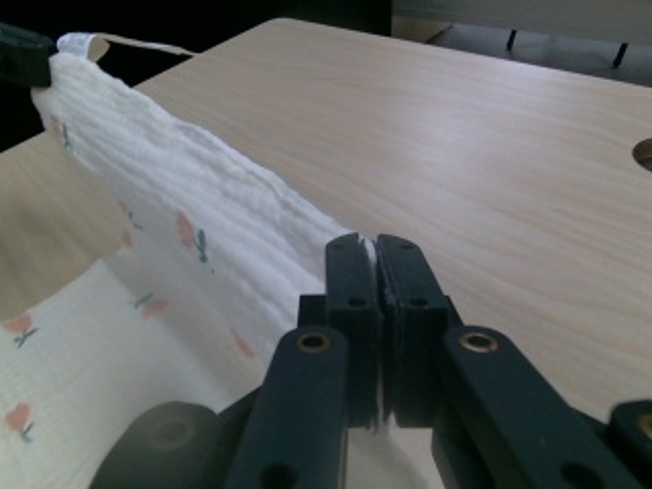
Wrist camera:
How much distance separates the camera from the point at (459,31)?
roughly 201.0 cm
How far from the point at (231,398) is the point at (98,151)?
roughly 14.5 cm
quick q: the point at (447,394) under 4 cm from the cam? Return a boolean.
false
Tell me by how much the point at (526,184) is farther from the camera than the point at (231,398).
roughly 7.1 cm
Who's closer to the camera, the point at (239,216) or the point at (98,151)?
the point at (239,216)
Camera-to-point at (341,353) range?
roughly 6.6 cm
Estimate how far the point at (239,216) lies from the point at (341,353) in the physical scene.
roughly 11.2 cm
